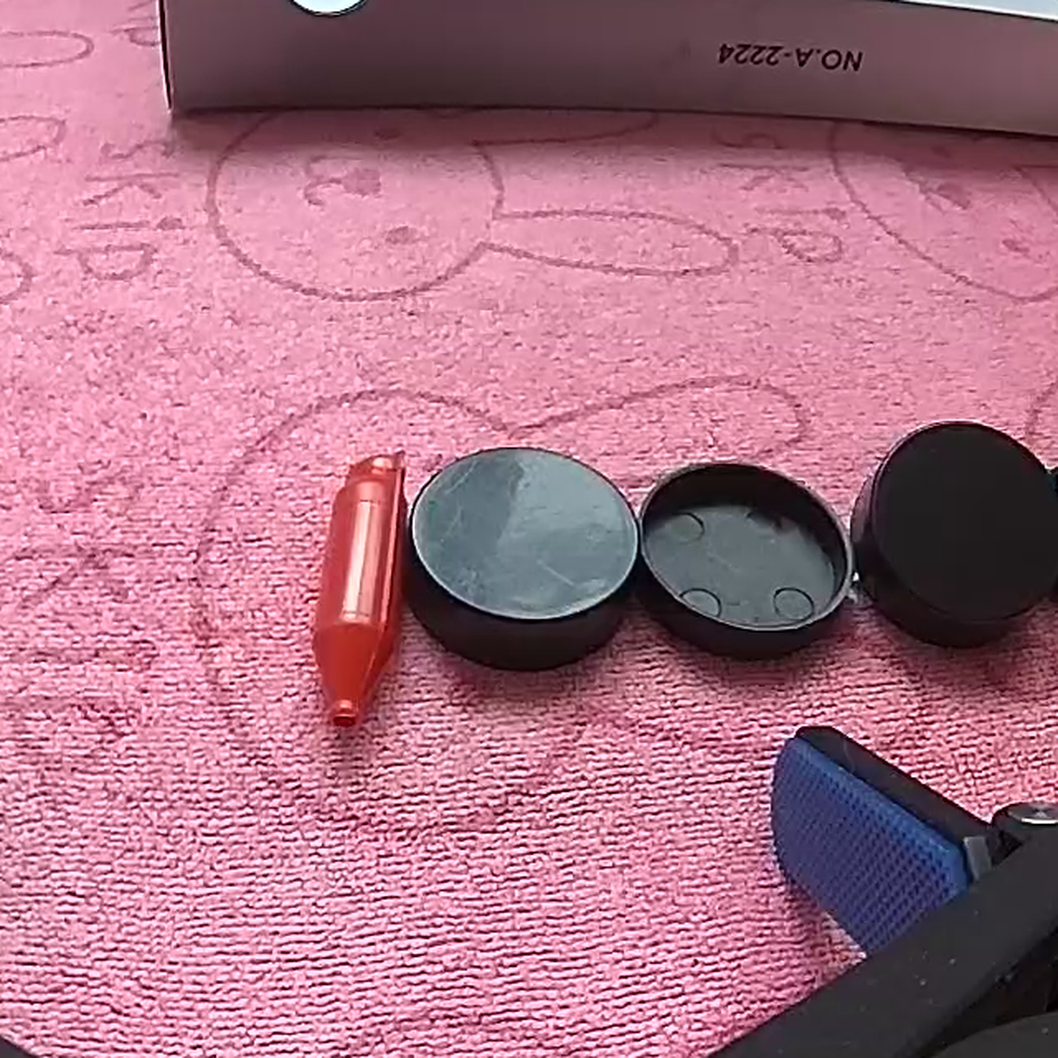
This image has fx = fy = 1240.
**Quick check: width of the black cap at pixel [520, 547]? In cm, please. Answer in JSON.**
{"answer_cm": 3}

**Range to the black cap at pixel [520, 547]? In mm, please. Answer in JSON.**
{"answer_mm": 173}

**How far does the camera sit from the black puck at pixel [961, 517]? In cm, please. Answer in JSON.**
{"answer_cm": 17}

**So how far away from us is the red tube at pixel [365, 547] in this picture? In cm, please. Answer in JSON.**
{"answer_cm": 17}

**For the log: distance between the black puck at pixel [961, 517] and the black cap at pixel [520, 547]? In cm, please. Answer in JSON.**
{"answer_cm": 7}

